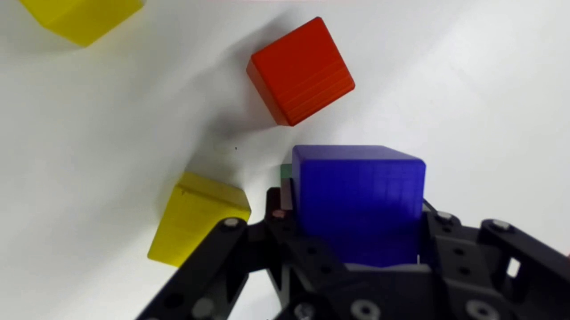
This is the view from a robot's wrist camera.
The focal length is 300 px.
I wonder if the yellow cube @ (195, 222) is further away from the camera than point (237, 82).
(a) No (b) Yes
a

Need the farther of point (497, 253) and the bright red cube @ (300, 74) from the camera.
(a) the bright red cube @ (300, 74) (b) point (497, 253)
a

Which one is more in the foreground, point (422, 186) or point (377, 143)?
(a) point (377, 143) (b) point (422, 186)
b

